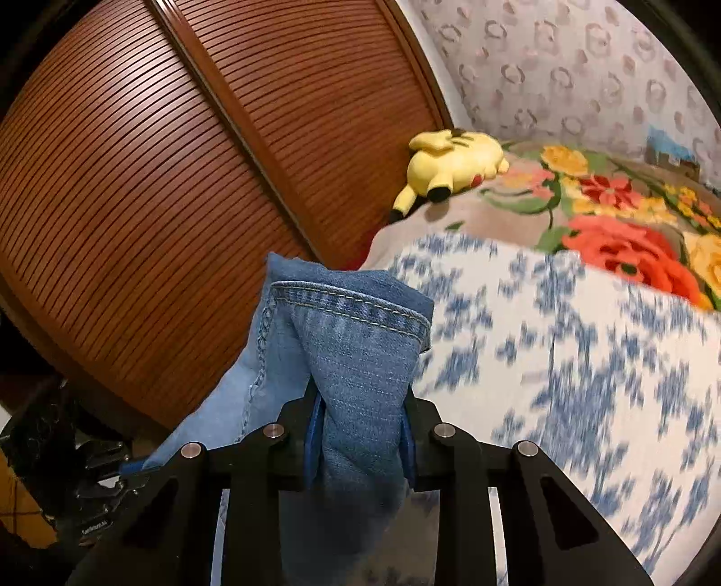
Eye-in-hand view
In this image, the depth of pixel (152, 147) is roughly 42.1 cm.
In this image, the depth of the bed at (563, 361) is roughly 17.4 cm.
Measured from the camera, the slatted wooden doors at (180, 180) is 49.1 cm away.
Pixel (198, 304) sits 60.9 cm from the camera.
